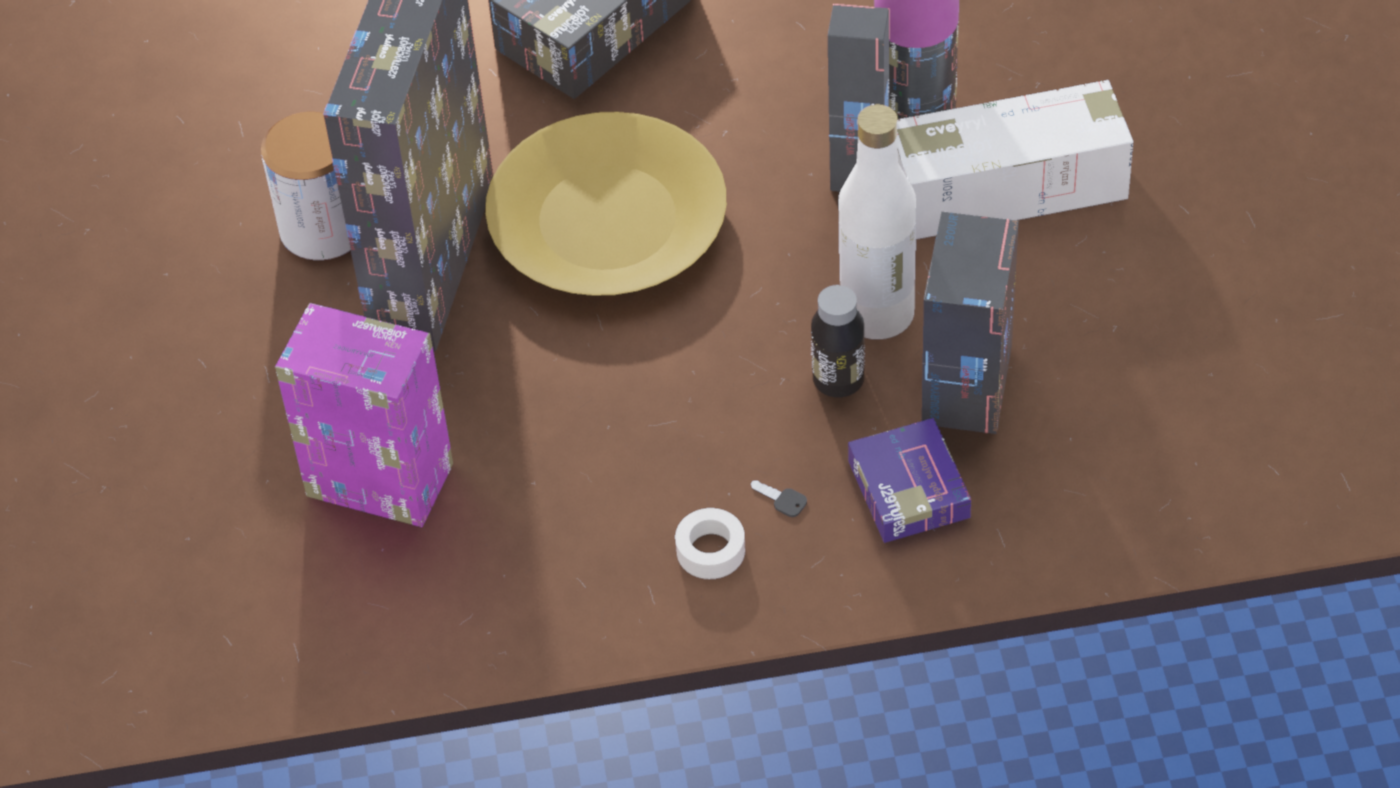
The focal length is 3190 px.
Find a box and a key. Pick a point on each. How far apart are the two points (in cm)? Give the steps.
Box: pixel (1017, 156), depth ≈ 260.5 cm
Key: pixel (783, 499), depth ≈ 249.1 cm
Difference across the image ≈ 33.8 cm
Depth difference = 260.5 - 249.1 = 11.4 cm
Straight-line distance = √(difference across the image² + depth difference²) = √(33.8² + 11.4²) = 35.7 cm
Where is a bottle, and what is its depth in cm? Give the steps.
Pixel: (838, 343)
Edges: (811, 341), (864, 341)
Apparent span = 864 - 811 = 53 px
Real span ≈ 4.2 cm
Depth = focal length × real span / apparent span = 3190 × 4.2 / 53 = 252.8 cm
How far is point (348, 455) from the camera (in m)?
2.447
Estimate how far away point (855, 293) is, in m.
2.551
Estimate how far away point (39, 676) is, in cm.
242.5
